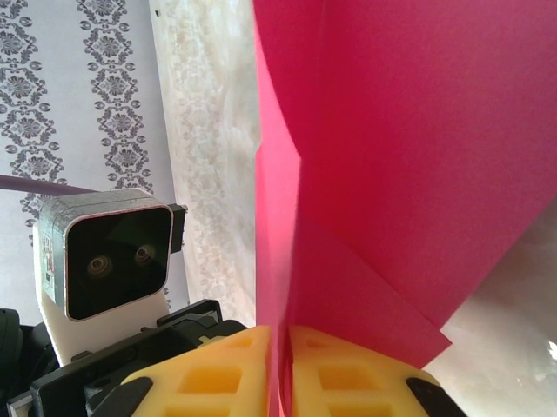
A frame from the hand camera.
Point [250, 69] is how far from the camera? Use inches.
7.8 inches
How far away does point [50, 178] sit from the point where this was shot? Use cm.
51.3 centimetres
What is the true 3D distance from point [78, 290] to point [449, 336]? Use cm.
11.7 centimetres
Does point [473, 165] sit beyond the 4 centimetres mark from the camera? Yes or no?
yes
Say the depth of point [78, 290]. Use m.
0.111 metres
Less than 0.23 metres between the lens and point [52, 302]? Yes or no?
yes
